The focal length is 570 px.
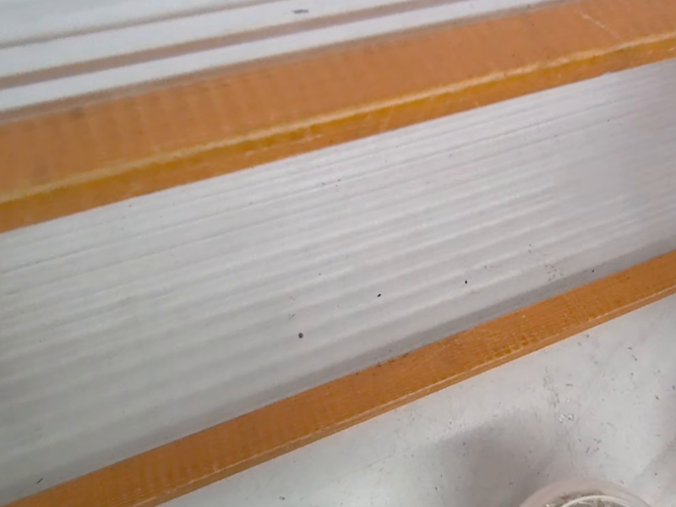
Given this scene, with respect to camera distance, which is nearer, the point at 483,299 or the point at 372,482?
the point at 372,482

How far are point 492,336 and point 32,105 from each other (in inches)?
7.87

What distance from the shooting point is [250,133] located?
0.135 metres

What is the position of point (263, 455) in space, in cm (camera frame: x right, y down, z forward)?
(-3.1, 8.2, 24.0)

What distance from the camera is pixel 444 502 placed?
0.819ft

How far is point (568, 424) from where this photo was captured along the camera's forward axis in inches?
10.54

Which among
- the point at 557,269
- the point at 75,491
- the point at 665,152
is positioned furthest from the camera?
the point at 665,152

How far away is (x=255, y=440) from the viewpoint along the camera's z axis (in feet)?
0.790

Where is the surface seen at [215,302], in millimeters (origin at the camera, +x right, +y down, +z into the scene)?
(-56, 24, 280)

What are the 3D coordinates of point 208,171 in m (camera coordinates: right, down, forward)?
(-0.027, -0.016, 0.134)

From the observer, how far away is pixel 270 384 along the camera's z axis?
26.6 centimetres

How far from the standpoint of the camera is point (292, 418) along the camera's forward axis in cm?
24.6

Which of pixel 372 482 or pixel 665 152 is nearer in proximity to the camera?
pixel 372 482

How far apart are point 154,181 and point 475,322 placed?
19.3 cm

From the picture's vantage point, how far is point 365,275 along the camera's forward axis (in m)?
0.291

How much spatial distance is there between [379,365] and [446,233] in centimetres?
8.2

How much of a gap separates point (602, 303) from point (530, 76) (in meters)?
0.165

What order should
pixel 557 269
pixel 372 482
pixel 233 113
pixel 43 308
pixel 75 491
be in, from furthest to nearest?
pixel 557 269
pixel 43 308
pixel 372 482
pixel 75 491
pixel 233 113

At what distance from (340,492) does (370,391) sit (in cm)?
4.5

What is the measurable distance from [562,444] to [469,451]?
1.93 inches

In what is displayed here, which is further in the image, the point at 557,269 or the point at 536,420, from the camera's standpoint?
the point at 557,269

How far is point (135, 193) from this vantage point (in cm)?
13.1

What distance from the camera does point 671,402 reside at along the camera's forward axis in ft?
0.906
